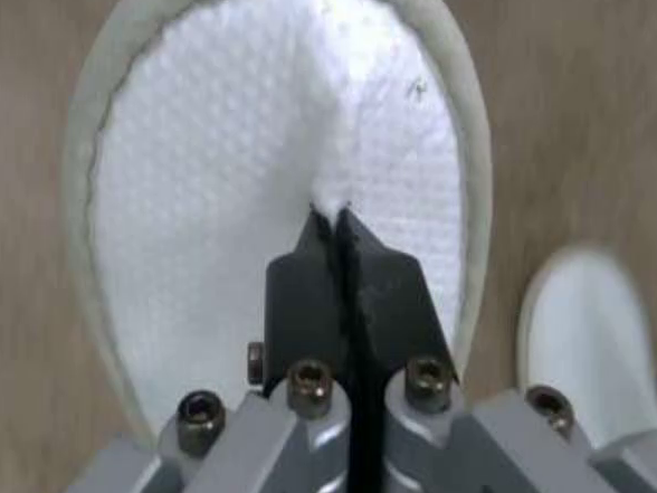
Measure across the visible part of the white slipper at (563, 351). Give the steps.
Real size: about 9.9 cm
Opposite edges: (518, 362), (648, 333)
Apparent size = sqrt((648 - 518)^2 + (362 - 333)^2) = 133 px
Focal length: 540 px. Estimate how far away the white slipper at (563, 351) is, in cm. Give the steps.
Distance = focal length * real size / apparent size = 540 * 9.9 / 133 = 40.2 cm
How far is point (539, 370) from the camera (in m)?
0.419
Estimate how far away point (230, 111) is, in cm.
13.9
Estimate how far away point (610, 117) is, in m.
0.472
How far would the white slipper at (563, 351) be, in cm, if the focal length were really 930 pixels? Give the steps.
Distance = focal length * real size / apparent size = 930 * 9.9 / 133 = 69.2 cm
